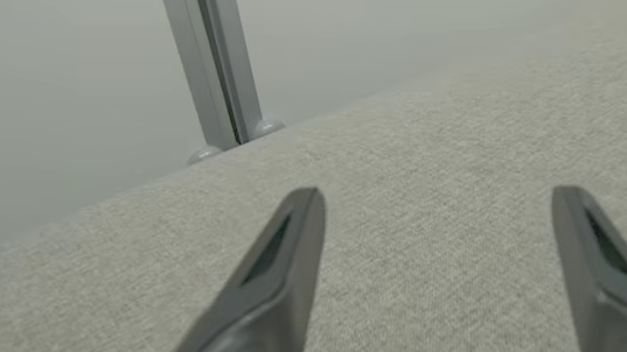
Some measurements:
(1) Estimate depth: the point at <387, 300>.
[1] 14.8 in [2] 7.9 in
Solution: 2
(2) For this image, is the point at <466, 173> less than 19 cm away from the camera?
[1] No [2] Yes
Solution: 1
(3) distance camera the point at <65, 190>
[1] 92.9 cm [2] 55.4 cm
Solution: 2
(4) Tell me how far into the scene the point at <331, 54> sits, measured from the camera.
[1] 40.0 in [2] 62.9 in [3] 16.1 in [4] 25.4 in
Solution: 4
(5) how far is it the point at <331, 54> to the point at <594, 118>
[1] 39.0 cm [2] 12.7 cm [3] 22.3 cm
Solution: 1
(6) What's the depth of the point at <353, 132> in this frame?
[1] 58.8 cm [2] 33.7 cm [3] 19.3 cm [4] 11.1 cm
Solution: 2
